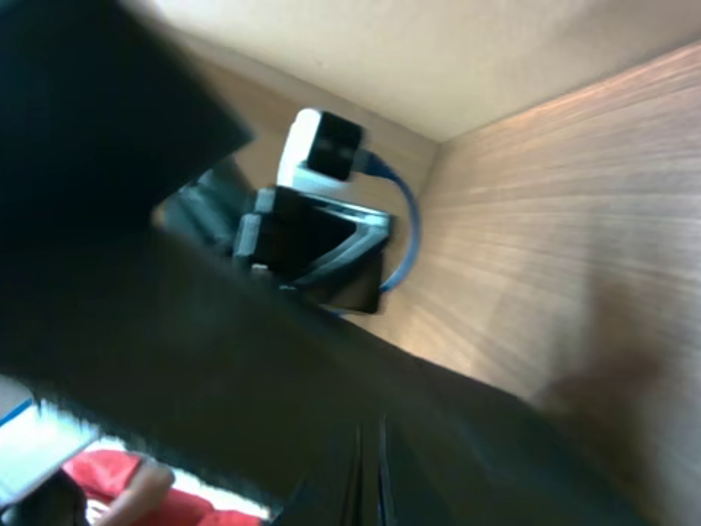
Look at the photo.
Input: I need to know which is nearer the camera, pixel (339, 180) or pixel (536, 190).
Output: Pixel (339, 180)
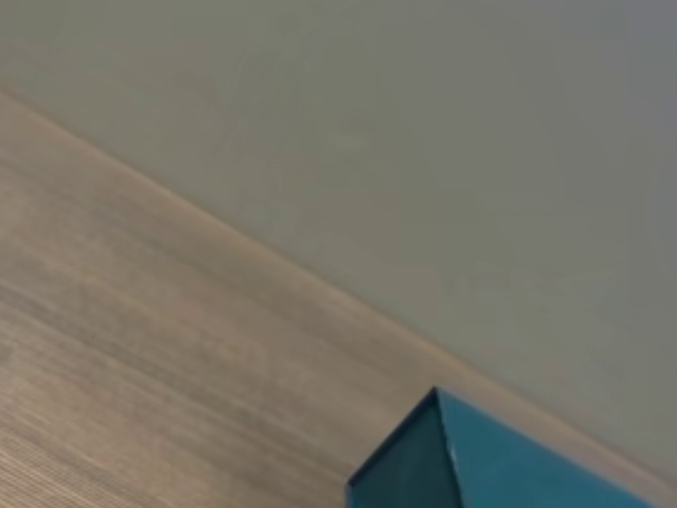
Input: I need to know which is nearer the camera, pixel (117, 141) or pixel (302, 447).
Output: Pixel (302, 447)
